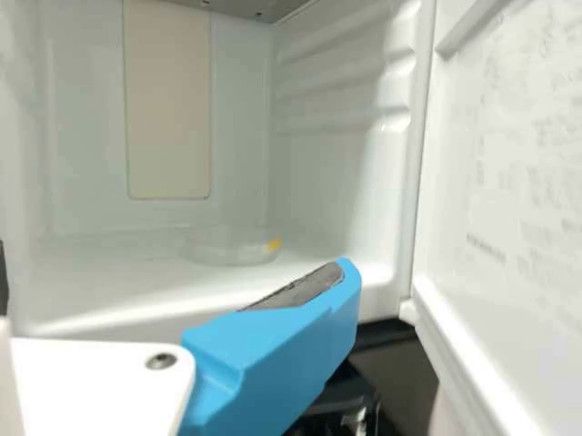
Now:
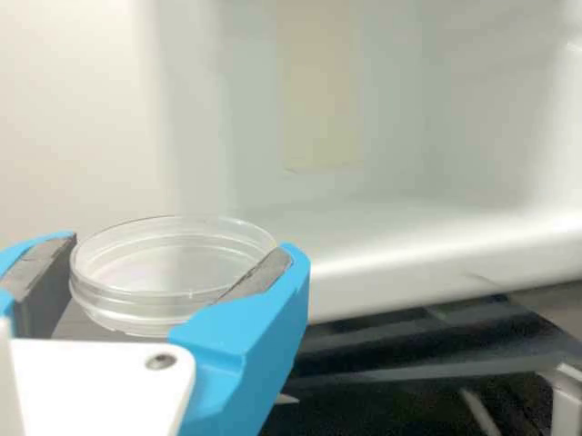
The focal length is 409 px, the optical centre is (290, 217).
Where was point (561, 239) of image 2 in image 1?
[363, 284]
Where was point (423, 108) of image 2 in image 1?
[268, 154]
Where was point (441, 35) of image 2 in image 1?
[286, 92]
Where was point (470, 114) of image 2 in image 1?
[305, 166]
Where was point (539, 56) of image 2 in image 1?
[357, 126]
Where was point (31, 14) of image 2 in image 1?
out of view
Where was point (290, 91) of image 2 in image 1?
[138, 119]
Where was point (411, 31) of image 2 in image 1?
[261, 82]
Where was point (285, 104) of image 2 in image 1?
[132, 132]
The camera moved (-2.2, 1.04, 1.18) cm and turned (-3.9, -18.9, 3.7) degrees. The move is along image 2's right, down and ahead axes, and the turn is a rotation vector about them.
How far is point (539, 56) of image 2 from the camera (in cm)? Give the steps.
Same point in image 1: (357, 126)
Lens distortion: small
With the camera's turn undone = (357, 126) rotated by (3.9, 18.9, -3.7) degrees = (504, 74)
Disparity in x = 504 − 539 = -35 px
Pixels from centre = 504 − 290 = 214 px
Depth = (focal length × move right − pixels from centre × move ahead) ÷ disparity = (409 × (-2.2) − 214 × 1.18) ÷ (-35) = (-899.8 − 252.52) ÷ (-35) = -1152.32 ÷ (-35) = 32.9 cm
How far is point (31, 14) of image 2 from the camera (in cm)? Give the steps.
Same point in image 1: out of view, so can't triangulate
Estimated depth ≈ 51.6 cm
